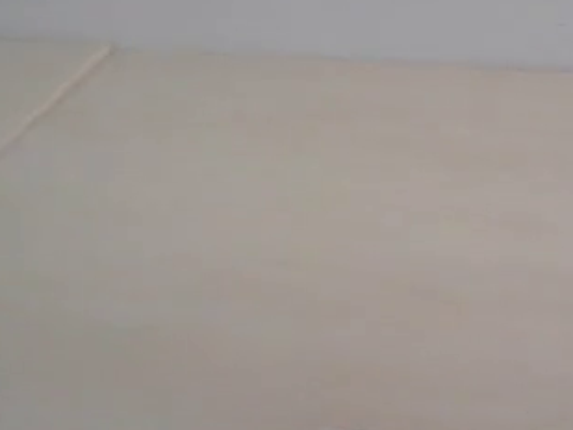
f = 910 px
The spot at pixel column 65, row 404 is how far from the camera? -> Depth: 0.412 metres.
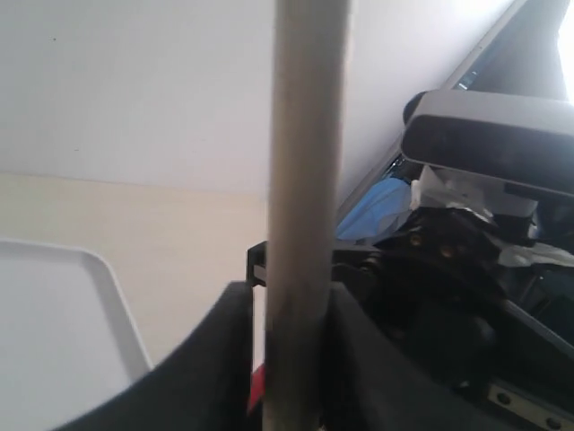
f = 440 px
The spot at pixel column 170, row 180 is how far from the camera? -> Depth: 0.764 metres.
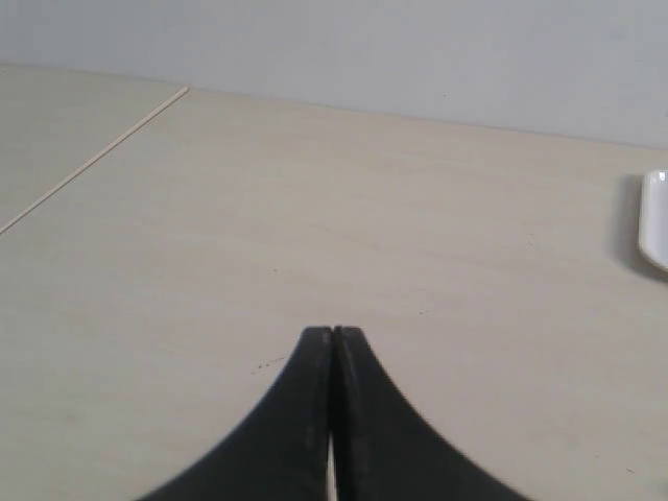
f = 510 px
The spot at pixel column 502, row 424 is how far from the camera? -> Depth: 0.308 metres.
